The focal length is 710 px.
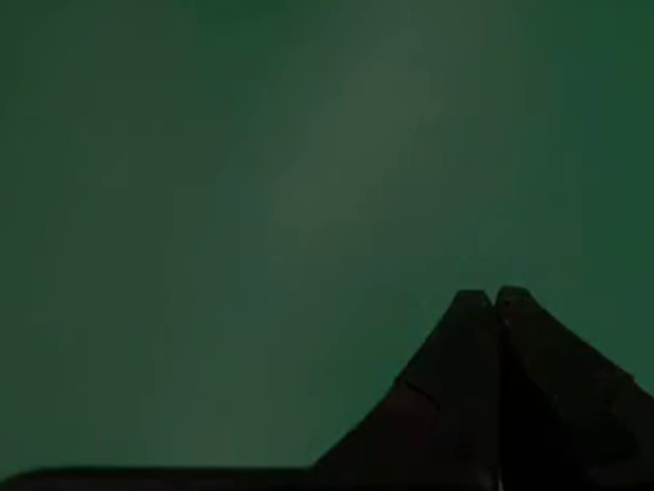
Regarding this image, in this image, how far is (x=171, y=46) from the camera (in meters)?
0.306

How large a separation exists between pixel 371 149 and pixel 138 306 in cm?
11.6

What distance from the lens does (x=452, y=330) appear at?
0.286 ft

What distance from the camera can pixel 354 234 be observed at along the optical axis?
0.298m

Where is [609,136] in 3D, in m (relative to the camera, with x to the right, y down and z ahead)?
(0.124, -0.048, 0.294)

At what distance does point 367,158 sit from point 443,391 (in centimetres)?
23.4

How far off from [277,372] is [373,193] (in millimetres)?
84

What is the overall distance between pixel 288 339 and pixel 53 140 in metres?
0.128

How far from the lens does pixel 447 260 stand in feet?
0.968

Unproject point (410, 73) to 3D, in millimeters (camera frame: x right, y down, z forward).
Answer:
(37, -75, 300)

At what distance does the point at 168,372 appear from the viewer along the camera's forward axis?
11.77 inches

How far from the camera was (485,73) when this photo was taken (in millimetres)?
298

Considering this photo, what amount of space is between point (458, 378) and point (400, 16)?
256 mm

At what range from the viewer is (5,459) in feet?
0.987

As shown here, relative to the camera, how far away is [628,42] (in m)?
0.295

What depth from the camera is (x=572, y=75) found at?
296mm

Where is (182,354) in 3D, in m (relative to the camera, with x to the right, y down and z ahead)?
(-0.058, 0.044, 0.299)

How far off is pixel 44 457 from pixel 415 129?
7.86 inches
